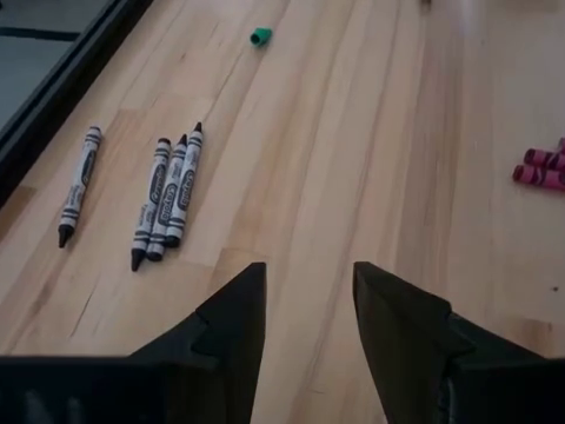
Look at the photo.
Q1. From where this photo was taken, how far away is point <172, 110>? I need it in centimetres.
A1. 27.5 cm

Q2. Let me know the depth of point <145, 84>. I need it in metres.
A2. 0.294 m

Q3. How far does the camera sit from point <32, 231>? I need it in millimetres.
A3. 231 mm

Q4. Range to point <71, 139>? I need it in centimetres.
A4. 27.0 cm

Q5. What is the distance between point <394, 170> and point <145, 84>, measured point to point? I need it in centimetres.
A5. 20.0 cm

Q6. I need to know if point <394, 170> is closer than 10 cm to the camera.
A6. No

